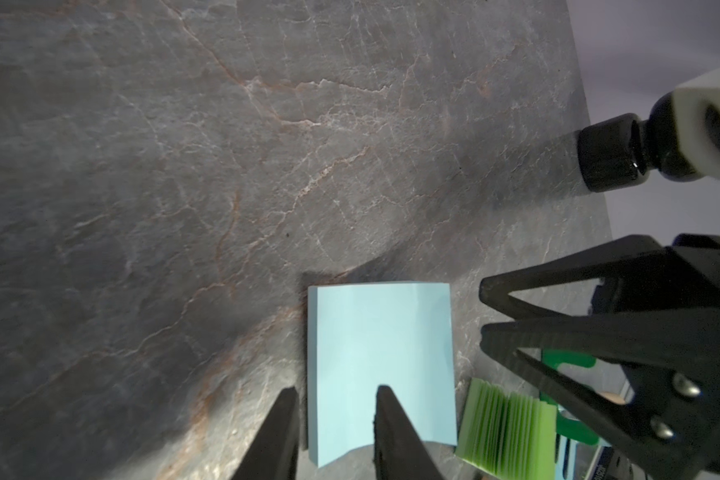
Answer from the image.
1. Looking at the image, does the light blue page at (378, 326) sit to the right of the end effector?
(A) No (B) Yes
B
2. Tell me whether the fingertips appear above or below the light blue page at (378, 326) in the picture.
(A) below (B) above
A
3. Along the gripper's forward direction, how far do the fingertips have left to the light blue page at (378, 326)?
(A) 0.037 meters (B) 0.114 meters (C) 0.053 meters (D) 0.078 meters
C
